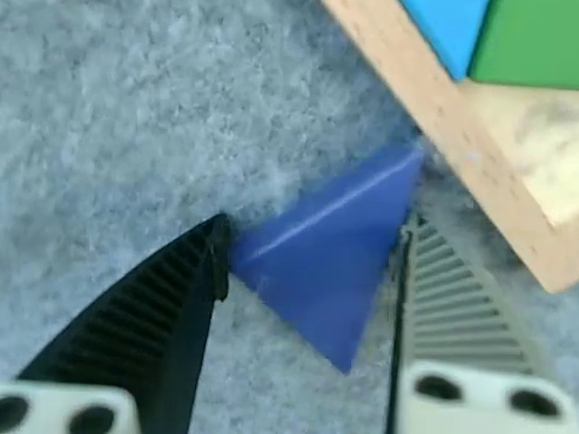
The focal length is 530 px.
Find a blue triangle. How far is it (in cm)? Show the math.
Position in the image: (312, 260)
Edges: (268, 220), (386, 262)
Apparent size = √((386 - 268)² + (262 - 220)²) = 125 px
True size ≈ 2.7 cm
Depth = focal length × true size / apparent size = 530 × 2.7 / 125 = 11.4 cm
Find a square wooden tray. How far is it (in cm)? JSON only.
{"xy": [543, 157], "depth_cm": 11.2}
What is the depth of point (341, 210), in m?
0.109
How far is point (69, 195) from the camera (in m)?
0.111
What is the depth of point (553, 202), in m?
0.118
